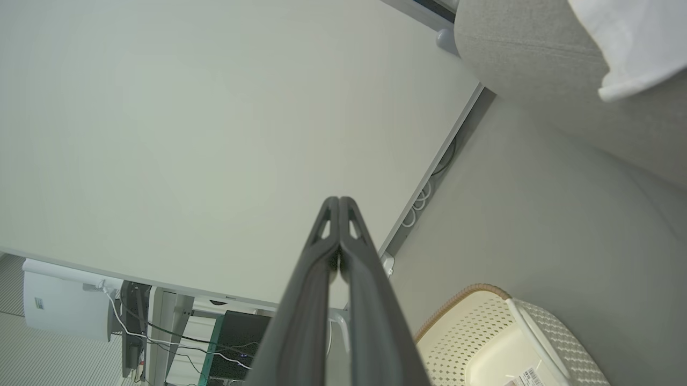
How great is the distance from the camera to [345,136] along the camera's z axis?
66.7 cm

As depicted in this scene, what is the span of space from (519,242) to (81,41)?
97.0 cm

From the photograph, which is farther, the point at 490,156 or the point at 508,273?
the point at 490,156

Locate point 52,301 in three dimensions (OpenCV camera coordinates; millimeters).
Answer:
(-1009, 388, 852)

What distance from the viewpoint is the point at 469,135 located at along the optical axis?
74.5 cm

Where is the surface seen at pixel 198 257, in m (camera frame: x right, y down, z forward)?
(-0.432, 0.203, 0.787)

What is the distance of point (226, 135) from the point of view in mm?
626

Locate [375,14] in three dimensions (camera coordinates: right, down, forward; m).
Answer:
(0.073, -0.374, 0.547)

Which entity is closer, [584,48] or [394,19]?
[584,48]

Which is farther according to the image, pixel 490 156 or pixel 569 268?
pixel 490 156

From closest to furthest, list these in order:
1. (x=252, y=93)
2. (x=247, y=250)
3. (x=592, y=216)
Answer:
(x=592, y=216), (x=252, y=93), (x=247, y=250)

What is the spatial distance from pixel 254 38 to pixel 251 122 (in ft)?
0.582

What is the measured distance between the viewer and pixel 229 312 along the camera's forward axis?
1818 millimetres

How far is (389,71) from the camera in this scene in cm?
60.7

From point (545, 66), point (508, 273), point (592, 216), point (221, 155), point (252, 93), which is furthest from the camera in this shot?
point (221, 155)

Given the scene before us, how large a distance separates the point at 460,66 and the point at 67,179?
100.4 cm

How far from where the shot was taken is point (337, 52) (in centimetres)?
57.2

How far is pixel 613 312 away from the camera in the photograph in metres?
0.349

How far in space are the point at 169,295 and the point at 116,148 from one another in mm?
646

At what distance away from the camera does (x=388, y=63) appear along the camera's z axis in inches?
23.55

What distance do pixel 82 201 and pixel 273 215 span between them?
0.491 m

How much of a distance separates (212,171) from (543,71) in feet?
2.211

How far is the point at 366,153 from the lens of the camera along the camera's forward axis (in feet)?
2.290
